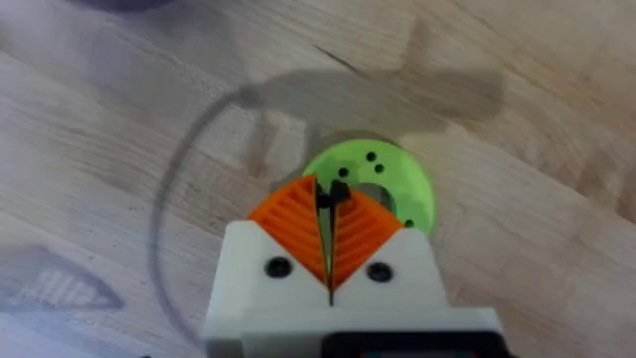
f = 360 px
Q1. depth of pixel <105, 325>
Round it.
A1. 24 centimetres

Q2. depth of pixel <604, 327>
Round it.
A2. 27 centimetres

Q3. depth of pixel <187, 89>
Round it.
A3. 22 centimetres

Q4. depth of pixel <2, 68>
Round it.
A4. 21 centimetres

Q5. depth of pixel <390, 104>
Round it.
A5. 23 centimetres

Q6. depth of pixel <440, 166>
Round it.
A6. 24 centimetres

